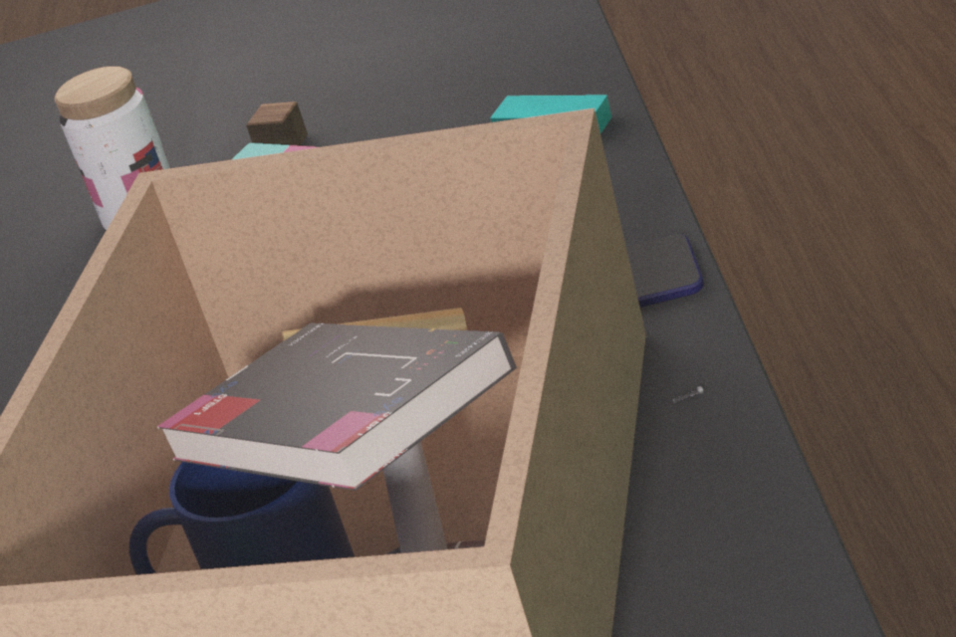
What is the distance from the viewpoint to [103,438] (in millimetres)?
1043

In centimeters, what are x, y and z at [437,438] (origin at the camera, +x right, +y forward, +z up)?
(-2.5, 113.4, -7.6)

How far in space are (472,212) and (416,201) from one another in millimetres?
36

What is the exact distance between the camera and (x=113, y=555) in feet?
3.407

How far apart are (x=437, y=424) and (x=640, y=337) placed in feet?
0.941

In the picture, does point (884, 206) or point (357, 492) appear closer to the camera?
point (357, 492)

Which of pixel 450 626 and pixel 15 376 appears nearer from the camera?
pixel 450 626

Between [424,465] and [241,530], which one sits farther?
[424,465]

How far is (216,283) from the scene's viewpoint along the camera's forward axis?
46.77 inches

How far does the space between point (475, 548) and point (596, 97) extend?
70.9cm

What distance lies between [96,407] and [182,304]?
0.493ft

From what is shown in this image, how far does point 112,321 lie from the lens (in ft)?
3.513

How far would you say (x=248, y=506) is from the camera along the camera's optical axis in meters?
1.035

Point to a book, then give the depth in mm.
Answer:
[338, 401], 923 mm

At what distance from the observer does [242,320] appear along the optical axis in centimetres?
120.3

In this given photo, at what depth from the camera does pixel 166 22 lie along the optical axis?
5.989 feet

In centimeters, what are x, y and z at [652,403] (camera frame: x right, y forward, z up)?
(10.8, 111.8, -5.3)

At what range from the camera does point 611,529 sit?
3.259ft

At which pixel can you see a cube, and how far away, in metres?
[278, 124], 1.496 metres
